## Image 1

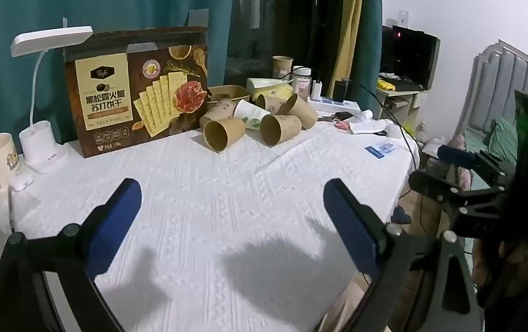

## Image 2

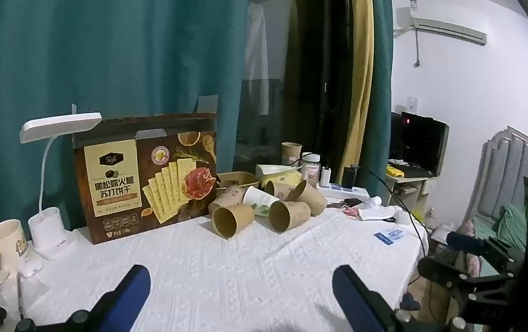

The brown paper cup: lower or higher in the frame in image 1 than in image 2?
higher
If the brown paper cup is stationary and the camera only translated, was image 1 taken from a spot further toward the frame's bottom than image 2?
yes
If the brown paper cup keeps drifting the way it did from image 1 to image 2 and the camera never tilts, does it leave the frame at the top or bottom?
bottom
